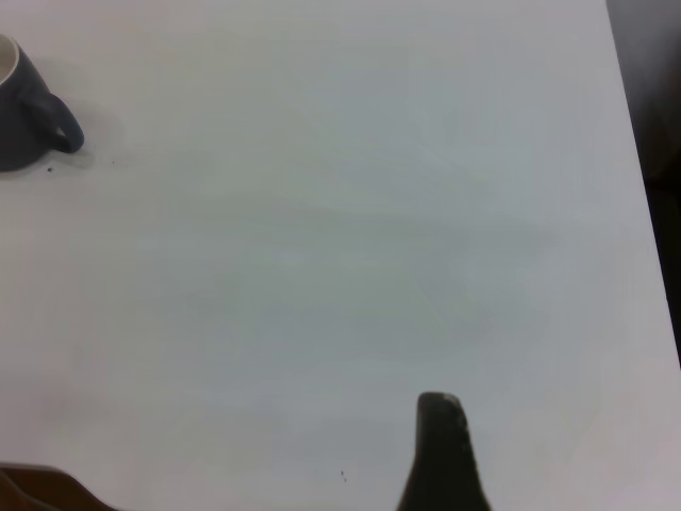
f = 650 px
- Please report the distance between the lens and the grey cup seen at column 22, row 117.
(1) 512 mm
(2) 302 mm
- 1
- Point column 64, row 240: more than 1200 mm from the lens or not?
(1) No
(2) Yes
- 1
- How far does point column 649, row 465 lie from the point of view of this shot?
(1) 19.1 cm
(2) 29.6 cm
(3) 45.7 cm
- 3
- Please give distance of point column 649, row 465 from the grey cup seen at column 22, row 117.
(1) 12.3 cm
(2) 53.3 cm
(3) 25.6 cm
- 2
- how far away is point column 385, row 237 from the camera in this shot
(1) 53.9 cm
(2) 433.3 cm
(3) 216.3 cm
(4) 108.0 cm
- 1
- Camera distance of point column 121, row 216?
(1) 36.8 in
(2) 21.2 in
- 2
